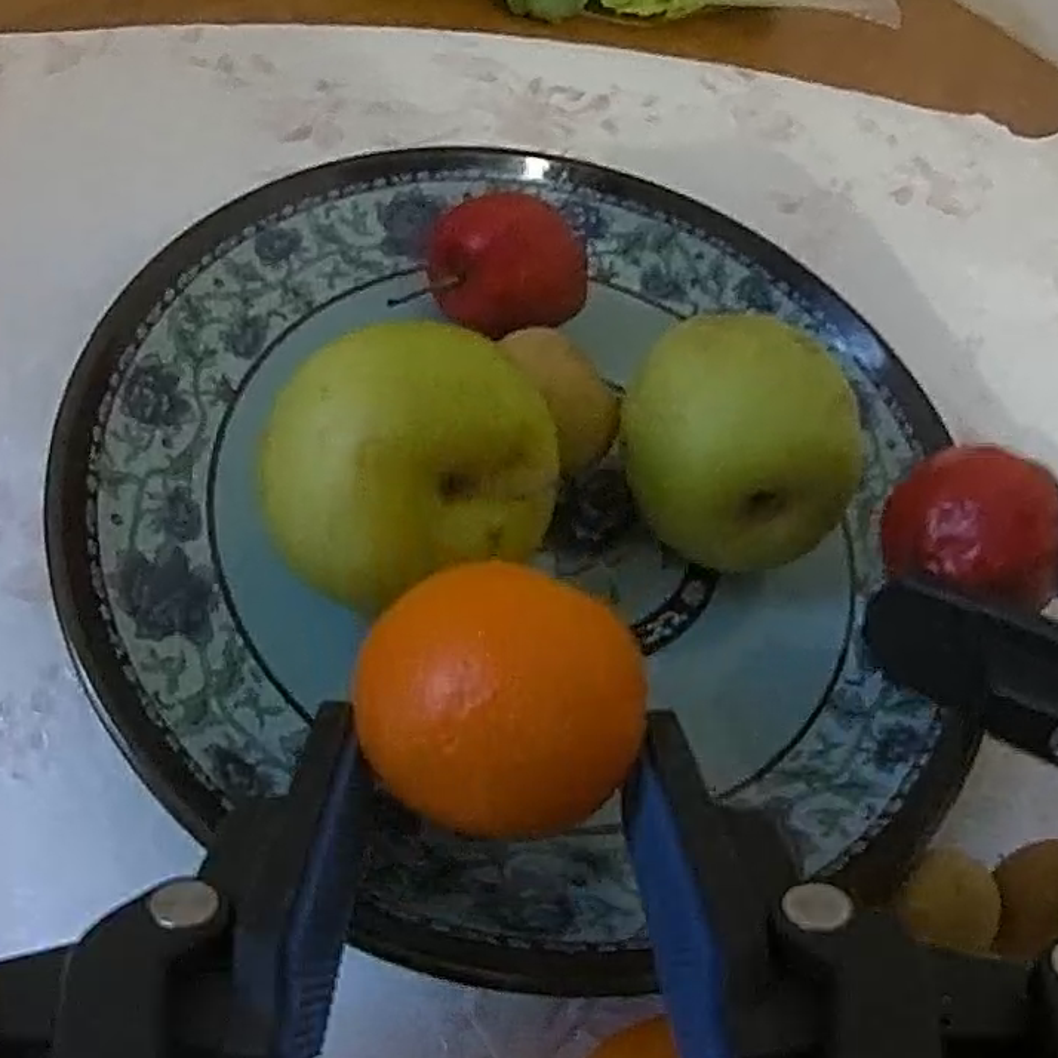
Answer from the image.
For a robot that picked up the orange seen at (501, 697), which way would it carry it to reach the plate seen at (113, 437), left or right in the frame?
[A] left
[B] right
A
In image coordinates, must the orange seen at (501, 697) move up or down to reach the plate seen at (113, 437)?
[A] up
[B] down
A
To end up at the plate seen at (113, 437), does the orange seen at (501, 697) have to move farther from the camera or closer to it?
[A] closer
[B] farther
B
